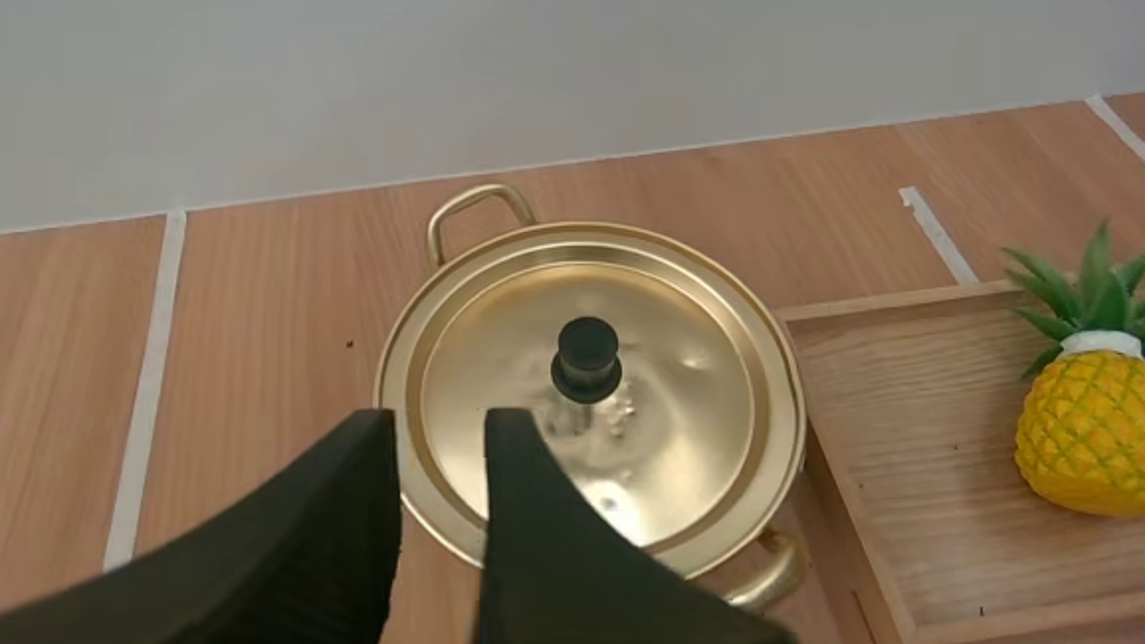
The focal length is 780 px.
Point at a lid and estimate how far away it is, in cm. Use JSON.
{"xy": [690, 393], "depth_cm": 30.8}
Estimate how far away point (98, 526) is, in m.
0.35
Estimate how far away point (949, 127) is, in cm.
51.0
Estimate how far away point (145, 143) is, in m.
0.44
